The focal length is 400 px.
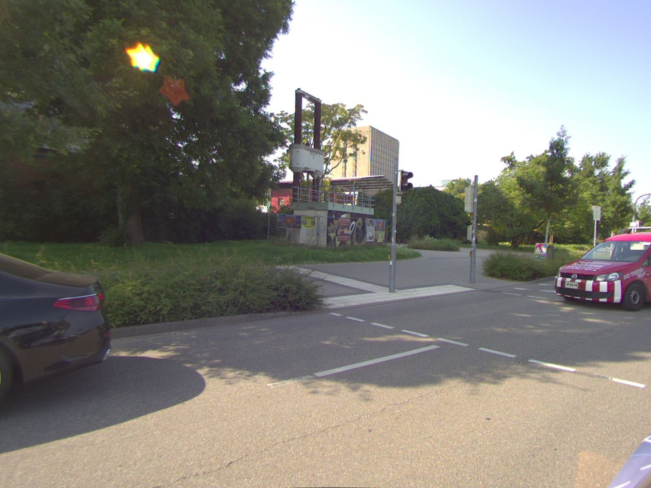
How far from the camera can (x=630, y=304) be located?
8847 millimetres

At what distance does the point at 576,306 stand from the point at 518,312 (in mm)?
1840

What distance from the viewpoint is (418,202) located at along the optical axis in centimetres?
4137

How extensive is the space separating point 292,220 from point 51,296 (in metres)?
17.6

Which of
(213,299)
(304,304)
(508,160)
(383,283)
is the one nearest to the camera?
(213,299)

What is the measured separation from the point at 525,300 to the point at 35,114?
1024cm

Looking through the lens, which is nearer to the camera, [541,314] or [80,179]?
[541,314]

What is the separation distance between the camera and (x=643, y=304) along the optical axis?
29.0 ft

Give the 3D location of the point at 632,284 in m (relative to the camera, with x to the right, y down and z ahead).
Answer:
(6.80, 0.87, 8.81)

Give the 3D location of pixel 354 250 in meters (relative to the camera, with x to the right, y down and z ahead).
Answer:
(1.46, 0.30, 20.34)

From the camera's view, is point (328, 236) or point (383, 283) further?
point (328, 236)

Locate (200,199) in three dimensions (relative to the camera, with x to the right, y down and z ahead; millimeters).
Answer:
(-4393, -1487, 14259)

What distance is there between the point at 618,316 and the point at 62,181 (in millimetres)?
26587

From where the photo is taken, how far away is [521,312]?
323 inches

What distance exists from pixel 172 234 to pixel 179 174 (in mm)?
9833

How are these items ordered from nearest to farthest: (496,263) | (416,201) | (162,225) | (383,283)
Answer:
(383,283), (496,263), (162,225), (416,201)

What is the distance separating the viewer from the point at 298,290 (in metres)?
8.16

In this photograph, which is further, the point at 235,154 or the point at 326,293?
the point at 235,154

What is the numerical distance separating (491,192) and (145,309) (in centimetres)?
3510

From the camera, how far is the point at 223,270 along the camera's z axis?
25.0 ft

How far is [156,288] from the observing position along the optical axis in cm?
666

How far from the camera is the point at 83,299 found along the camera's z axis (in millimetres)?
3739

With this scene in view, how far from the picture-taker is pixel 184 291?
6884 millimetres
